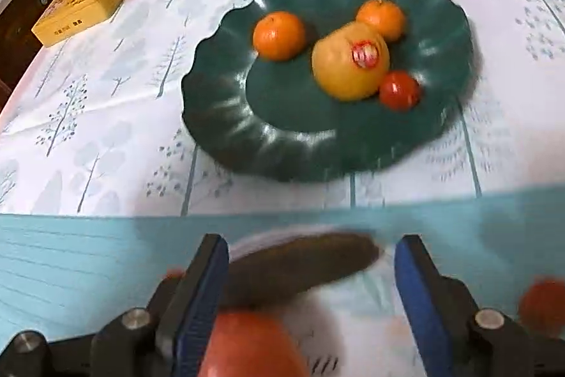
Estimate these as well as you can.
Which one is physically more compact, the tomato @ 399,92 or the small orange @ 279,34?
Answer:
The tomato
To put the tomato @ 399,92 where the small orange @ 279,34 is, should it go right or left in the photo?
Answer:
Left
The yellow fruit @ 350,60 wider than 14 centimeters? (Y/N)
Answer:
N
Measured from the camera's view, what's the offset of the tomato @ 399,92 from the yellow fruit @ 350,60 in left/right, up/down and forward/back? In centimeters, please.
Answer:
3 centimeters to the right; 2 centimeters down; 0 centimeters forward
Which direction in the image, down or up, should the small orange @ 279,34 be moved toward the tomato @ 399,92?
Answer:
Down
